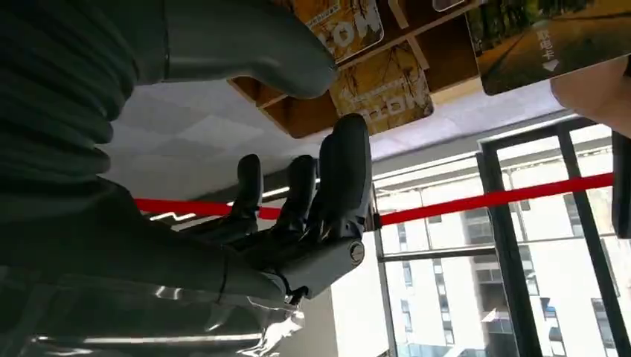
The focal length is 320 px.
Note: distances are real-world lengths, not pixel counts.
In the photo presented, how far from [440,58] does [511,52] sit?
0.03m

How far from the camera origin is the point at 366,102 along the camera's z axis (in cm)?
15.8

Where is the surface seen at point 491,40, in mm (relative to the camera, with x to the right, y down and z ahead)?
(70, -56, 127)

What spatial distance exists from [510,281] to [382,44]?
9.503ft

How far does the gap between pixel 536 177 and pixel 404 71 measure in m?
2.68

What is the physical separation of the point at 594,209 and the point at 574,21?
2878mm

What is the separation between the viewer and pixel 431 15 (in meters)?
0.12

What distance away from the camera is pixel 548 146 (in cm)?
227.7

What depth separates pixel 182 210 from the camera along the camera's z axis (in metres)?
0.83

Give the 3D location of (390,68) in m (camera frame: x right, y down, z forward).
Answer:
(0.034, -0.052, 0.149)

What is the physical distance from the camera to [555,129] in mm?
2260

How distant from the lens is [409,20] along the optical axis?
0.409ft

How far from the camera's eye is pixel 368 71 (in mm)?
154

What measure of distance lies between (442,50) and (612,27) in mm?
56

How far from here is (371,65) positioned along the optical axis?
0.502 feet

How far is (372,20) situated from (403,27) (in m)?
0.02

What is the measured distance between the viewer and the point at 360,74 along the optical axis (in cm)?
15.6

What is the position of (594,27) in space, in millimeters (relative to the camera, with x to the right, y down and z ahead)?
(98, -54, 113)
